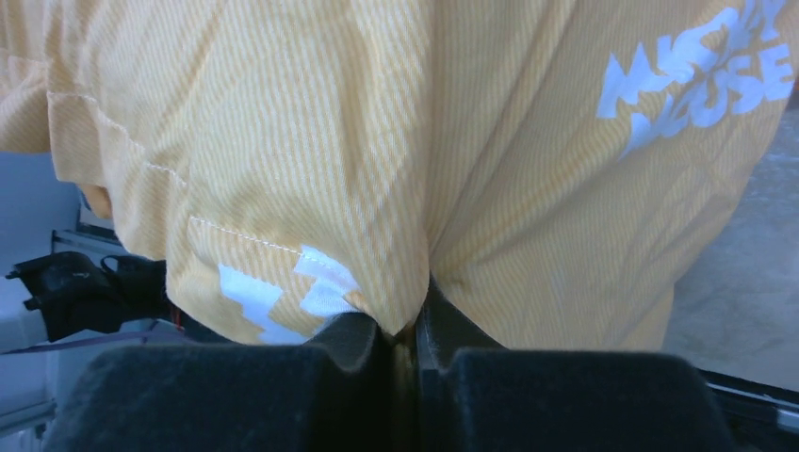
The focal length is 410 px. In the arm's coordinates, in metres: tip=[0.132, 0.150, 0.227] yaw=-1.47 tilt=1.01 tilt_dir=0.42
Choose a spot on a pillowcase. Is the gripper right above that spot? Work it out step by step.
Pillowcase: pixel (529, 188)
Spot straight below the gripper: (402, 274)
Offset right in the image ~ 0.043 m
Offset up in the image ~ 0.030 m
Image right, in the arm's axes = (cos(yaw), sin(yaw)) = (cos(-1.47), sin(-1.47)) = (0.101, -0.995)
Image up, in the arm's axes = (-sin(yaw), cos(yaw)) = (0.995, 0.101)
Move = offset right * image right + offset up * image up = 0.043 * (0.101, -0.995) + 0.030 * (0.995, 0.101) = (0.034, -0.040) m
New position = tip + move = (0.132, 0.150) + (0.034, -0.040) = (0.166, 0.110) m
Length of the move = sqrt(0.034**2 + (-0.040)**2) = 0.052 m
Lined up (within 0.02 m)? 0.052 >= 0.02, so no
